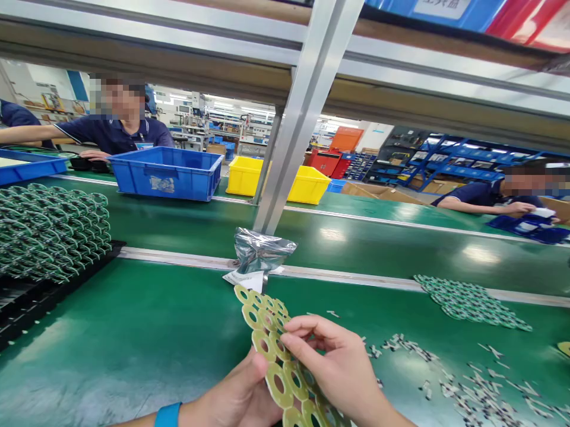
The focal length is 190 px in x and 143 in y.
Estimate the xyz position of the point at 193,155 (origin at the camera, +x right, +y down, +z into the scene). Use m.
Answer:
(-0.499, -0.422, 0.963)

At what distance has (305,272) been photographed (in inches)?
18.51

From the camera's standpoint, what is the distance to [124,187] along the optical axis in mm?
609

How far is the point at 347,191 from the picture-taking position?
178.0 centimetres

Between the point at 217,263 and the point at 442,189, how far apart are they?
25.354 ft

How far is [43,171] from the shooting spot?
0.608 metres

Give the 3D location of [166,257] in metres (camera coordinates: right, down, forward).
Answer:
(-0.271, 0.134, 0.389)

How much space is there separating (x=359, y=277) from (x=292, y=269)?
17.7cm

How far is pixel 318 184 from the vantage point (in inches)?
35.61

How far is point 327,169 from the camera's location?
18.085ft

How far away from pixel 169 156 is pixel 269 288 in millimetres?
1038

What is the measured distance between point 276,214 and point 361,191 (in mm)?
1502

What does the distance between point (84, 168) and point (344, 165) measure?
223.20 inches

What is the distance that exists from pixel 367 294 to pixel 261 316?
0.325m

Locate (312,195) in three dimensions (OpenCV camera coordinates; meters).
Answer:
(0.126, -0.111, 0.919)

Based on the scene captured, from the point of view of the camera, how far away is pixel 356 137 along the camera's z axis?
5064 millimetres

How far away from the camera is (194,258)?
1.340ft

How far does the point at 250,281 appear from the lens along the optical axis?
0.342 meters
